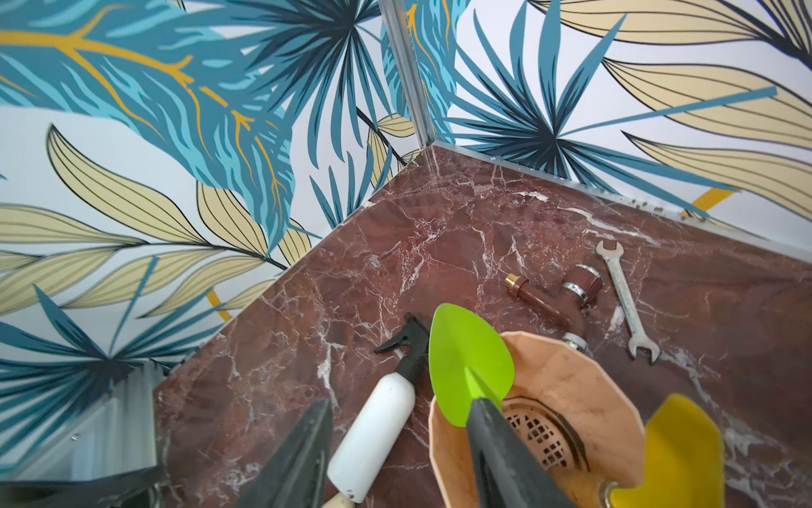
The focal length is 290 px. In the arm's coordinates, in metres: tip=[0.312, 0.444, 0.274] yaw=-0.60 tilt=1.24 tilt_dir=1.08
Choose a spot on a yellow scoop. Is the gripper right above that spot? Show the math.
Yellow scoop: at (677, 453)
Spot straight below the gripper: (466, 481)
Offset right in the picture ~ 0.102 m
Offset up in the picture ~ -0.003 m
Picture right, in the arm's axes = (cos(yaw), sin(yaw)) = (cos(-0.60), sin(-0.60)) = (0.825, -0.565)
Picture up, in the arm's axes = (-sin(yaw), cos(yaw)) = (0.565, 0.825)
Move = offset right * picture right + offset up * picture up = 0.102 * (0.825, -0.565) + (-0.003) * (0.565, 0.825) = (0.082, -0.060) m
Goal = tip + move = (0.312, 0.444) + (0.082, -0.060) = (0.394, 0.384) m
Distance to move = sqrt(0.082**2 + (-0.060)**2) = 0.102 m
Lined up (within 0.02 m)? 0.102 >= 0.02, so no
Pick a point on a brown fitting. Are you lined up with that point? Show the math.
Brown fitting: at (548, 306)
Spot straight below the gripper: (466, 481)
Offset right in the picture ~ 0.113 m
Offset up in the picture ~ 0.160 m
Picture right, in the arm's axes = (cos(yaw), sin(yaw)) = (cos(-0.60), sin(-0.60)) = (0.825, -0.565)
Picture up, in the arm's axes = (-sin(yaw), cos(yaw)) = (0.565, 0.825)
Move = offset right * picture right + offset up * picture up = 0.113 * (0.825, -0.565) + 0.160 * (0.565, 0.825) = (0.184, 0.068) m
Goal = tip + move = (0.312, 0.444) + (0.184, 0.068) = (0.496, 0.512) m
Distance to move = sqrt(0.184**2 + 0.068**2) = 0.196 m
Lined up (within 0.02 m)? 0.196 >= 0.02, so no
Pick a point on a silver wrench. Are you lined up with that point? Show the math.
Silver wrench: at (624, 299)
Spot straight below the gripper: (466, 481)
Offset right in the picture ~ 0.199 m
Offset up in the picture ~ 0.163 m
Picture right, in the arm's axes = (cos(yaw), sin(yaw)) = (cos(-0.60), sin(-0.60)) = (0.825, -0.565)
Picture up, in the arm's axes = (-sin(yaw), cos(yaw)) = (0.565, 0.825)
Move = offset right * picture right + offset up * picture up = 0.199 * (0.825, -0.565) + 0.163 * (0.565, 0.825) = (0.256, 0.022) m
Goal = tip + move = (0.312, 0.444) + (0.256, 0.022) = (0.568, 0.466) m
Distance to move = sqrt(0.256**2 + 0.022**2) = 0.257 m
Lined up (within 0.02 m)? 0.257 >= 0.02, so no
